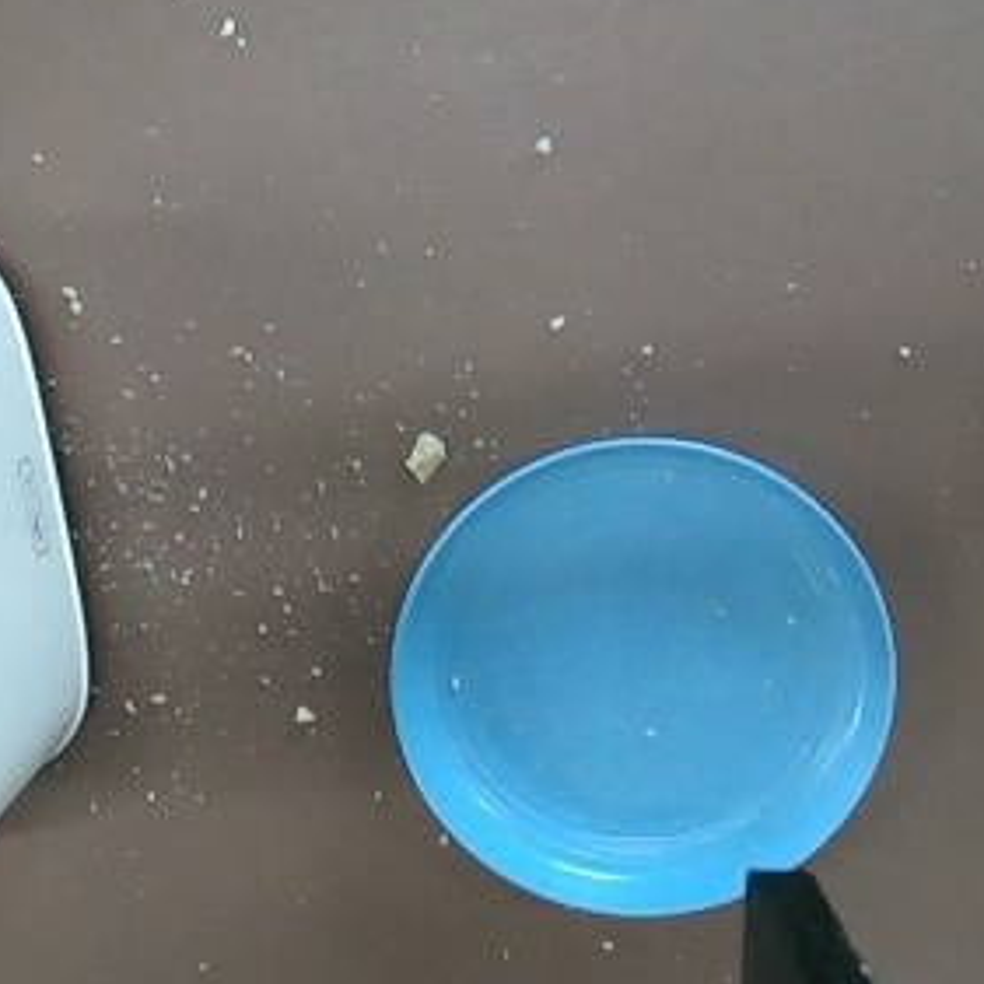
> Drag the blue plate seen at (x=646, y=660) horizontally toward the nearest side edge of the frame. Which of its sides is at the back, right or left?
left
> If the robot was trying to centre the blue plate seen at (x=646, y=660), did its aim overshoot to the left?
yes
